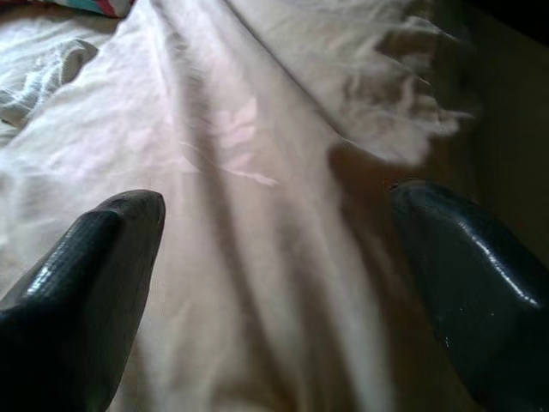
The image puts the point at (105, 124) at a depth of 228 mm.
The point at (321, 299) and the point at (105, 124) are 193 mm apart.
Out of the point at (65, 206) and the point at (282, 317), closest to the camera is the point at (282, 317).
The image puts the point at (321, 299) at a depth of 106 mm.
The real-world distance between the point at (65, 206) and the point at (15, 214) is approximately 35 mm.
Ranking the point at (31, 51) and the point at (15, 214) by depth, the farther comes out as the point at (31, 51).
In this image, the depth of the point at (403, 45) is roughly 188 mm.
